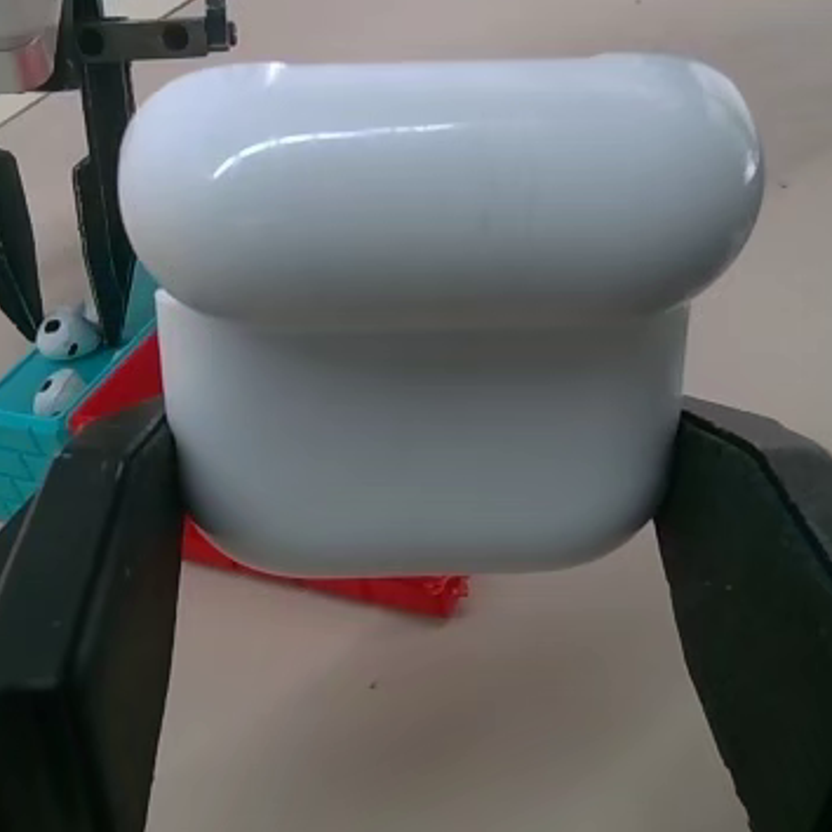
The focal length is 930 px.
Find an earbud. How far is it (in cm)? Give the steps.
Location: (69, 337)
Edges: (37, 340), (94, 326)
Apparent size = sqrt((94 - 37)**2 + (340 - 326)**2) = 59 px
Real size ~ 1.5 cm
Distance = focal length * real size / apparent size = 930 * 1.5 / 59 = 23.6 cm
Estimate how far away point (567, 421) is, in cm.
8.2
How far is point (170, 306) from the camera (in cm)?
8.3
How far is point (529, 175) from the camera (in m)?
0.067
